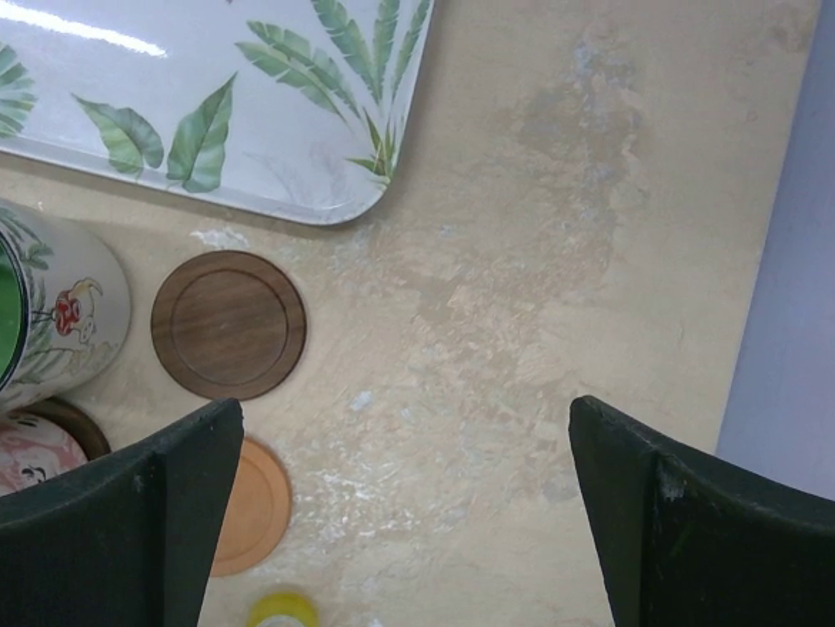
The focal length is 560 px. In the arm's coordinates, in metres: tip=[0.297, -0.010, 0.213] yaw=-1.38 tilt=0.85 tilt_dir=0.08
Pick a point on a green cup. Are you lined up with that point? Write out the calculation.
Green cup: at (36, 296)
Where the gripper would land if lowered straight down: (368, 355)
Error right in the image ≈ -0.138 m
Error up in the image ≈ 0.033 m
Image right, in the arm's axes = (cos(yaw), sin(yaw)) = (cos(-1.38), sin(-1.38)) = (0.190, -0.982)
Image up, in the arm's axes = (-sin(yaw), cos(yaw)) = (0.982, 0.190)
Move = error right × image right + error up × image up = -0.138 × (0.190, -0.982) + 0.033 × (0.982, 0.190) = (0.006, 0.142) m
Target = tip + move = (0.297, -0.010) + (0.006, 0.142) = (0.303, 0.132) m
Distance to move = √(0.006² + 0.142²) = 0.142 m
Lined up (within 0.02 m)? 0.142 ≥ 0.02, so no
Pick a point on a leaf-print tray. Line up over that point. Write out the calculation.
Leaf-print tray: at (261, 104)
Where the gripper would land if lowered straight down: (368, 355)
Error right in the image ≈ -0.062 m
Error up in the image ≈ 0.147 m
Image right, in the arm's axes = (cos(yaw), sin(yaw)) = (cos(-1.38), sin(-1.38)) = (0.190, -0.982)
Image up, in the arm's axes = (-sin(yaw), cos(yaw)) = (0.982, 0.190)
Move = error right × image right + error up × image up = -0.062 × (0.190, -0.982) + 0.147 × (0.982, 0.190) = (0.133, 0.089) m
Target = tip + move = (0.297, -0.010) + (0.133, 0.089) = (0.430, 0.079) m
Distance to move = √(0.133² + 0.089²) = 0.160 m
Lined up before the move (within 0.02 m)? 0.160 ≥ 0.02, so no
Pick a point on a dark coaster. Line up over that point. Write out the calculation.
Dark coaster: at (230, 322)
Where the gripper would land if lowered straight down: (368, 355)
Error right in the image ≈ -0.082 m
Error up in the image ≈ 0.022 m
Image right, in the arm's axes = (cos(yaw), sin(yaw)) = (cos(-1.38), sin(-1.38)) = (0.190, -0.982)
Image up, in the arm's axes = (-sin(yaw), cos(yaw)) = (0.982, 0.190)
Move = error right × image right + error up × image up = -0.082 × (0.190, -0.982) + 0.022 × (0.982, 0.190) = (0.006, 0.085) m
Target = tip + move = (0.297, -0.010) + (0.006, 0.085) = (0.303, 0.075) m
Distance to move = √(0.006² + 0.085²) = 0.085 m
Lined up before the move (within 0.02 m)? 0.085 ≥ 0.02, so no
